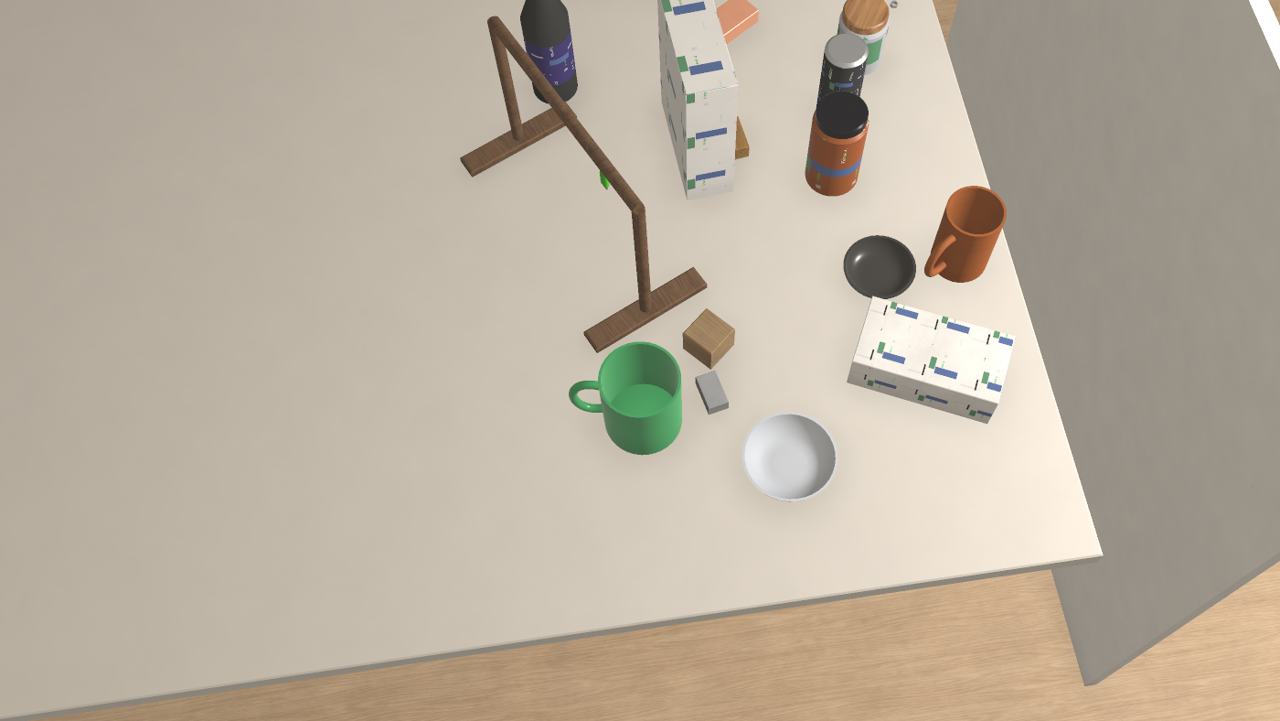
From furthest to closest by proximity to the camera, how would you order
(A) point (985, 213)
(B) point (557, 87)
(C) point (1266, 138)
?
(B) point (557, 87) > (A) point (985, 213) > (C) point (1266, 138)

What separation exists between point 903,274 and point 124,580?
97.6 centimetres

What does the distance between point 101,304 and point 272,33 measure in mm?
451

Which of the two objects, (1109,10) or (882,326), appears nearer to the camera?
(882,326)

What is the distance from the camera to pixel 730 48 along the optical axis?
66.89 inches

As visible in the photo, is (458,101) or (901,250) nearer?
(901,250)

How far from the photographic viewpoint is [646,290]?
4.823 ft

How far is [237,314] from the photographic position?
1555 millimetres

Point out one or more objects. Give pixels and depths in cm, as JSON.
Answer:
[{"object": "jar", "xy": [867, 26], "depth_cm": 158.3}, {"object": "cube", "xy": [709, 338], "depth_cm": 146.6}]

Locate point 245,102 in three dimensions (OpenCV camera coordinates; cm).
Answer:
(-53.2, -34.8, 169.4)

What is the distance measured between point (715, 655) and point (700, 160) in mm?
1029

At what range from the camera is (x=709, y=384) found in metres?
1.468

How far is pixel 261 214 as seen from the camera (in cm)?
161.6

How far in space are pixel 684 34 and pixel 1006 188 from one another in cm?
96.9

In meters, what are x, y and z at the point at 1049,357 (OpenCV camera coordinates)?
(0.687, -0.005, 2.109)

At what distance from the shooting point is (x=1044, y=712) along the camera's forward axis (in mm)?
2150

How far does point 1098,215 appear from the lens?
182.0 cm

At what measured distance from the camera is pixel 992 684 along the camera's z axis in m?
2.173
